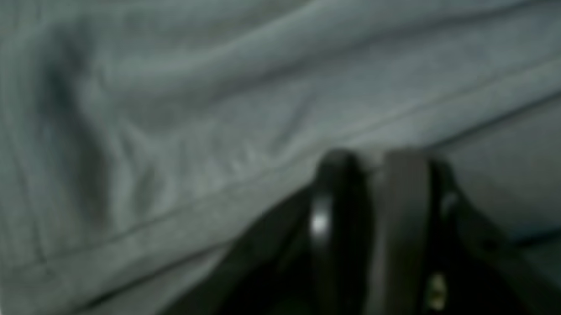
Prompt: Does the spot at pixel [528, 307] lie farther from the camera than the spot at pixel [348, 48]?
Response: No.

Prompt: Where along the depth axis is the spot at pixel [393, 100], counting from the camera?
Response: It's roughly 4.8 inches from the lens.

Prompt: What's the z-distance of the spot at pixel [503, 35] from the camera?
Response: 4.6 inches or so.

